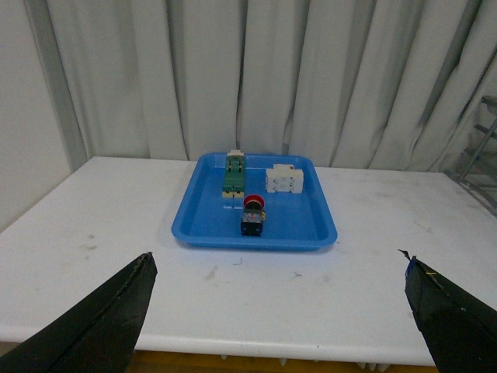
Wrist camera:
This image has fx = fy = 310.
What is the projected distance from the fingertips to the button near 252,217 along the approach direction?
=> approximately 34.2 centimeters
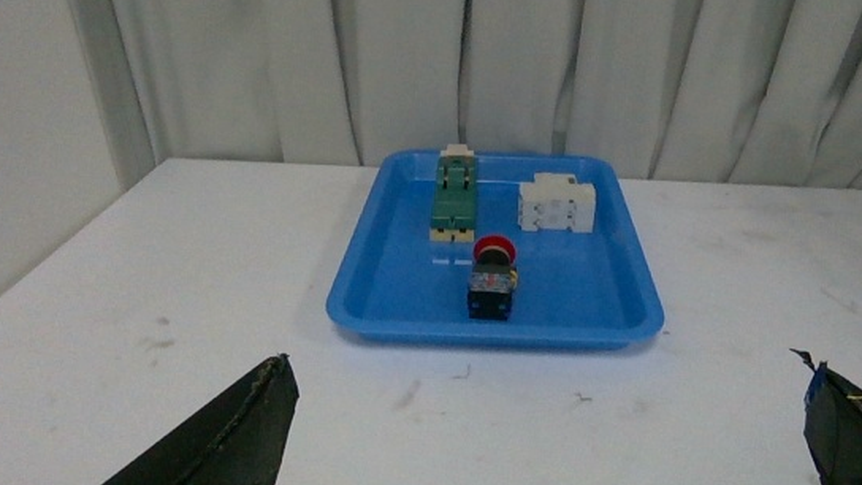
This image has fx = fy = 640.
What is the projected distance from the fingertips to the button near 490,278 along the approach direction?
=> approximately 34.6 centimeters
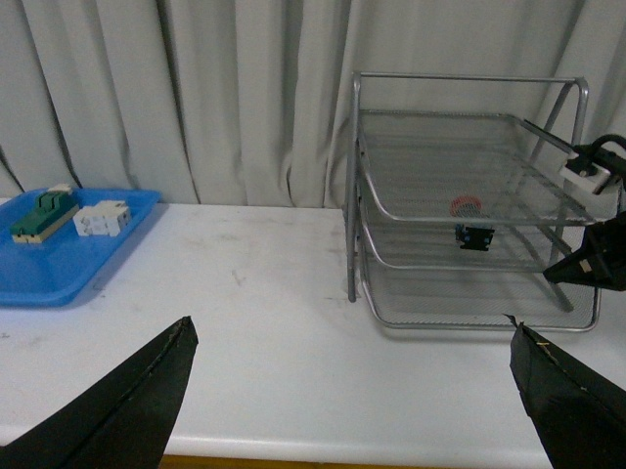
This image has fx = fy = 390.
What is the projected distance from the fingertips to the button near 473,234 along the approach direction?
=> approximately 36.0 centimeters
